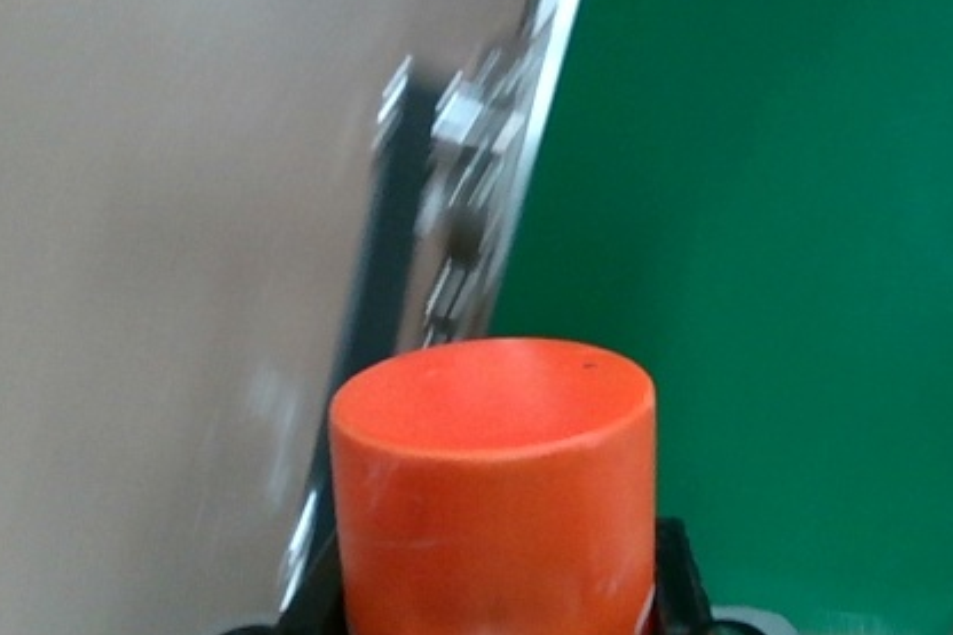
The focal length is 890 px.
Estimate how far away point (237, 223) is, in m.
0.236
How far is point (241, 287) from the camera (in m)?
0.238
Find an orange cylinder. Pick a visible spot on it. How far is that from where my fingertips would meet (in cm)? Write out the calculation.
Where the fingertips would meet: pixel (512, 565), depth ≈ 16.4 cm
Orange cylinder: pixel (493, 459), depth ≈ 10.7 cm
Forward = object depth − fingertip depth = 10.7 − 16.4 = -5.7 cm
Right of the fingertips ≈ 0.1 cm
Down from the fingertips ≈ -3.5 cm
Total distance = √(forward² + right² + down²) = √((-5.7)² + 0.1² + (-3.5)²) = 6.7 cm
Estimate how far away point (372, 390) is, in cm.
13.1
